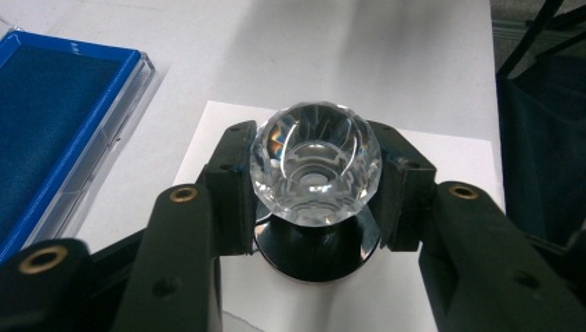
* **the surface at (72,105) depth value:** 15 centimetres
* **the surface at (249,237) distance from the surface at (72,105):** 13 centimetres
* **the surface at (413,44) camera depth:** 18 centimetres
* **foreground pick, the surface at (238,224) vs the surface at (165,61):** the surface at (238,224)
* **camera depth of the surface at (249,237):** 8 centimetres
